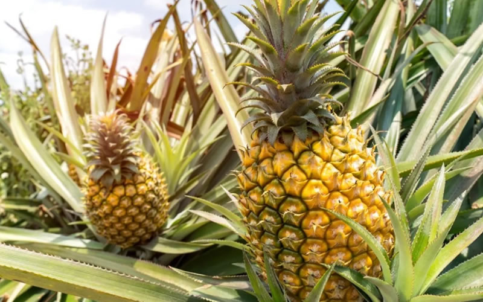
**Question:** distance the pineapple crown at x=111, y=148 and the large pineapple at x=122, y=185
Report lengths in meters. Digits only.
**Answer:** 0.063

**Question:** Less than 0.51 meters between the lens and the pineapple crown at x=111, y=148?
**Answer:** No

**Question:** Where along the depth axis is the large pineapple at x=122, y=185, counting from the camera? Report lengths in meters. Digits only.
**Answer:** 0.872

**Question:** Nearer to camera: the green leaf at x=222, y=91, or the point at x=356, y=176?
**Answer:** point at x=356, y=176

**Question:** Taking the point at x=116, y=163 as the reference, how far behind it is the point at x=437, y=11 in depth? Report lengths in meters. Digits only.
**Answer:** 0.149

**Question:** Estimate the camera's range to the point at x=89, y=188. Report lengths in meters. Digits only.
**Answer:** 0.875

